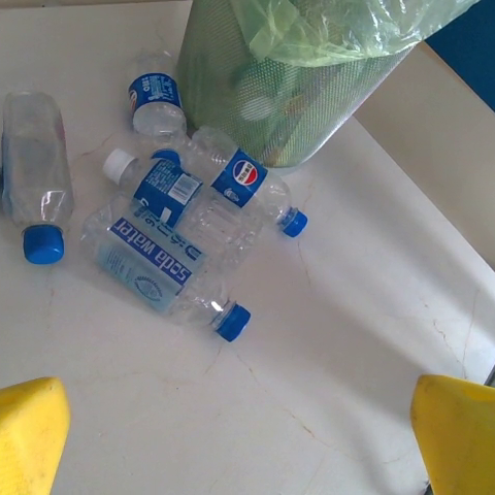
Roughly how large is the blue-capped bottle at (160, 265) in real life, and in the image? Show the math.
Real size ≈ 15.9 cm
Edge pixels: (94, 214), (243, 330)
Size in the image = √((243 − 94)² + (330 − 214)²) = 189 px
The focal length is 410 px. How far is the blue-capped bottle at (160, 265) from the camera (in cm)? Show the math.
Distance = focal length × real size / size in the image = 410 × 15.9 / 189 = 34.5 cm
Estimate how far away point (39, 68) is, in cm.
45.9
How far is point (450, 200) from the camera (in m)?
0.70
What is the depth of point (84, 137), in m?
0.43
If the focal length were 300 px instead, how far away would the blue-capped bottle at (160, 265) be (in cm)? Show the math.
Distance = focal length × real size / size in the image = 300 × 15.9 / 189 = 25.2 cm
